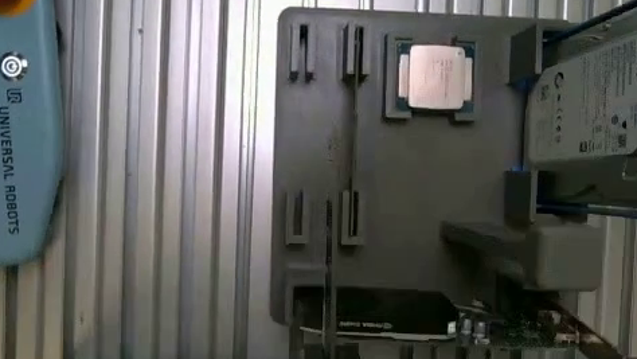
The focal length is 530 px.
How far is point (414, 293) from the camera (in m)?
0.333
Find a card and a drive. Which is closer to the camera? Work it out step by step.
Card: pixel (397, 317), depth ≈ 29.7 cm
Drive: pixel (614, 112), depth ≈ 27.0 cm
Comparison: 27.0 < 29.7
Answer: drive
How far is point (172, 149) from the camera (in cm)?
36.6
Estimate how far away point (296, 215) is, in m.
0.356
